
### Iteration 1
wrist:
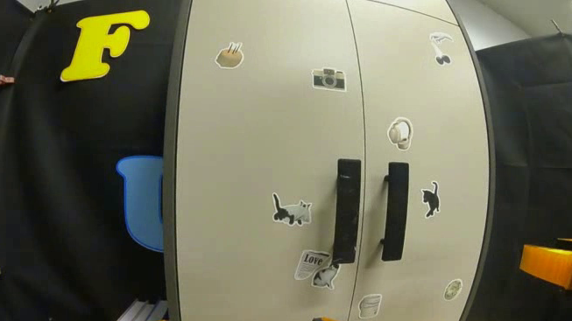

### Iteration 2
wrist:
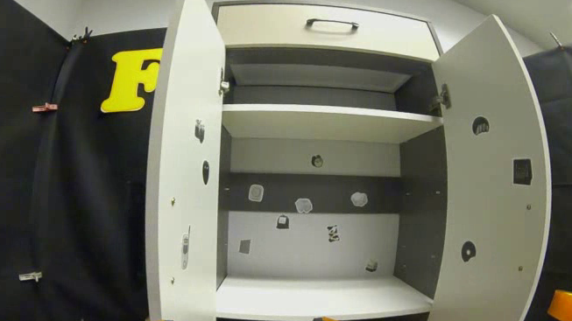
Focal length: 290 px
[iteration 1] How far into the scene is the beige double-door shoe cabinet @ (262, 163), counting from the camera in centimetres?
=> ~35.6 cm
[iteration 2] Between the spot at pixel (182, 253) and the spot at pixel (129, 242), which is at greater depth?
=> the spot at pixel (129, 242)
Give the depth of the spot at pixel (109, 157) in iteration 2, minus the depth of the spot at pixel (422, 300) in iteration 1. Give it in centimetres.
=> 36.7 cm
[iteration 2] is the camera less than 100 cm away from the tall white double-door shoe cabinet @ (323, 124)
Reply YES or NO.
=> YES
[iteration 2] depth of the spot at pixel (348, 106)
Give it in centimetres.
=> ~76.6 cm
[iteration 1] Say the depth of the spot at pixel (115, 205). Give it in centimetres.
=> ~67.7 cm
